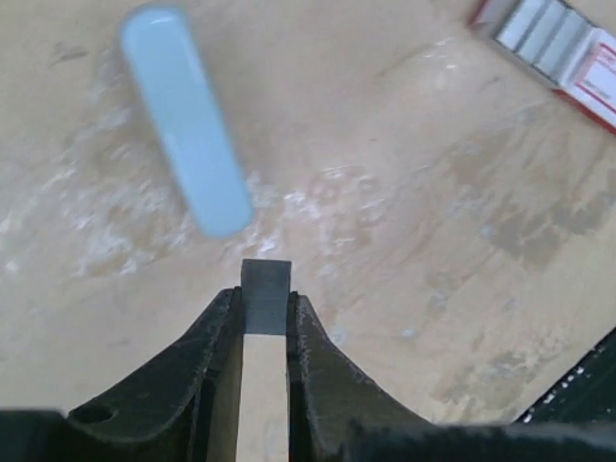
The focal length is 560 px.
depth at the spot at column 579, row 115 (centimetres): 32.5
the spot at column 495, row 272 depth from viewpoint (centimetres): 34.0
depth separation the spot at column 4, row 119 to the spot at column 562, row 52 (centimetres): 4.9
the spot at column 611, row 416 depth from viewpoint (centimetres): 38.7
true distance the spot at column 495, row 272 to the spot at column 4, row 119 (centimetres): 27.9
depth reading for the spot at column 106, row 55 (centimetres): 25.4
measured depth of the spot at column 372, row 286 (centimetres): 32.2
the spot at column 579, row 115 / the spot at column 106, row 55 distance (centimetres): 26.3
